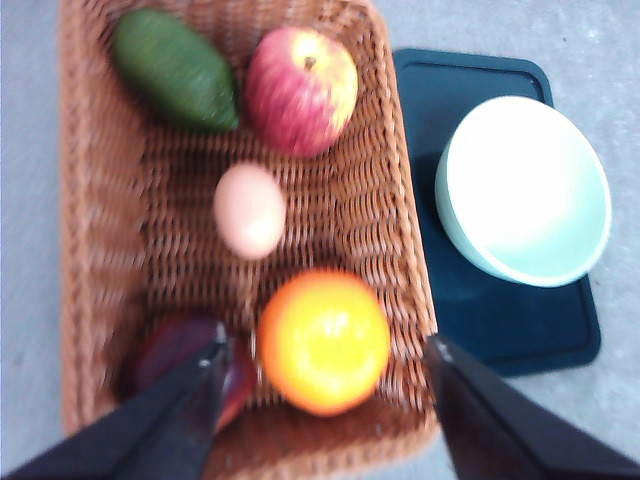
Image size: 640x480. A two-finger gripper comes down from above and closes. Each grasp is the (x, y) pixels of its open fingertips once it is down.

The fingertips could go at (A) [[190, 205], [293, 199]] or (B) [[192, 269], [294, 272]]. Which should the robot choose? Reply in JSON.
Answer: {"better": "A", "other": "slips"}

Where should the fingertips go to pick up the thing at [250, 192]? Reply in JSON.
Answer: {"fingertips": [[193, 216], [293, 220]]}

